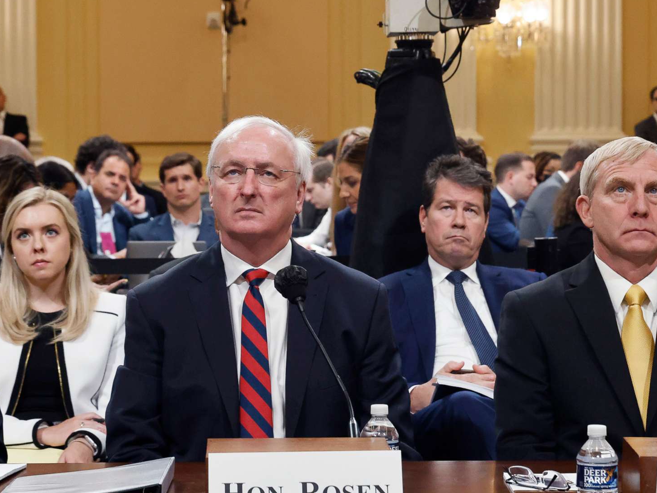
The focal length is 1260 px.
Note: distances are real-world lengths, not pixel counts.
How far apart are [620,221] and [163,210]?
6117 mm

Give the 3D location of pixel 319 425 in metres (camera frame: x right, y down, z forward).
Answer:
(-0.02, 0.35, 2.49)

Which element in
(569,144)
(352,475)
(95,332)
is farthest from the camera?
(569,144)

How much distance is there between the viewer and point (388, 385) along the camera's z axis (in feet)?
8.33

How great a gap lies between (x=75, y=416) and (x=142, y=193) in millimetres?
5092

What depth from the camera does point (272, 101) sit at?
433 inches

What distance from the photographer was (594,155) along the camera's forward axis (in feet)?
8.92

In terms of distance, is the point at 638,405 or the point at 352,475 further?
the point at 638,405

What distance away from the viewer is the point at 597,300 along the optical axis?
259 cm

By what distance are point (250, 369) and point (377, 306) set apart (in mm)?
297

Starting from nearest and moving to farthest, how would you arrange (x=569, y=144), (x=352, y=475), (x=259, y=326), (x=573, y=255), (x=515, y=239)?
(x=352, y=475), (x=259, y=326), (x=573, y=255), (x=515, y=239), (x=569, y=144)

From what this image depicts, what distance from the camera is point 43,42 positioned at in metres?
10.8

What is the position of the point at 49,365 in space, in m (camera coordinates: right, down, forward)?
(-0.77, 0.33, 3.45)

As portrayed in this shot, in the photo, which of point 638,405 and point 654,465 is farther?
point 638,405

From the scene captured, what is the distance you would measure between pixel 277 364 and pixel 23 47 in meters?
8.68

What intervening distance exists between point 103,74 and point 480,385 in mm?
8039

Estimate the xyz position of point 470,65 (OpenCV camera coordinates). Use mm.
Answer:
(1230, -1574, 10925)

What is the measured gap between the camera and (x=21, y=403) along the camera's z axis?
11.3 ft

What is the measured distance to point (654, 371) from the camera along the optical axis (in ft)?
8.29

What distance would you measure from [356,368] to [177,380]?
362 mm

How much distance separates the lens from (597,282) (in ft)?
8.60

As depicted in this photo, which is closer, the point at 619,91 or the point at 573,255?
the point at 573,255

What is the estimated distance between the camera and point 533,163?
25.2 feet
